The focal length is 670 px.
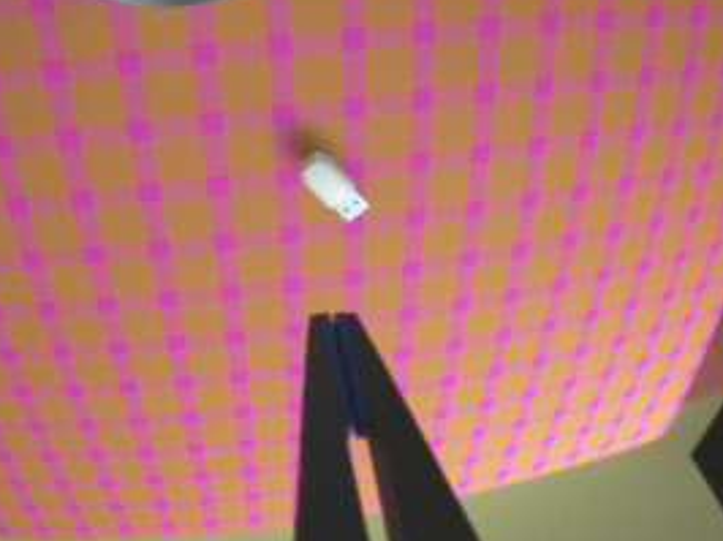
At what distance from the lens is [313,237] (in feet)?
0.991

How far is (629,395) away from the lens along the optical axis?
0.454 meters

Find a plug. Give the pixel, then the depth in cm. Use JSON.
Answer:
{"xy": [332, 186], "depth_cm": 27.5}

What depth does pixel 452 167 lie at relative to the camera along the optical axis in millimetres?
297

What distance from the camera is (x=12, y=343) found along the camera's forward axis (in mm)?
302

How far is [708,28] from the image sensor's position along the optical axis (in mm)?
290

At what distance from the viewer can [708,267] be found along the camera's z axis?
395 millimetres

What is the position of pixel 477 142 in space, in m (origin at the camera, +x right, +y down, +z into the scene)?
(0.052, -0.055, 0.293)

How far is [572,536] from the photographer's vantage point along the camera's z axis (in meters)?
2.066

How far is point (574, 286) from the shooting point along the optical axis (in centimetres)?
36.7

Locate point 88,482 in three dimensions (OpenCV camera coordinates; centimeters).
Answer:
(-16.1, 13.8, 38.1)
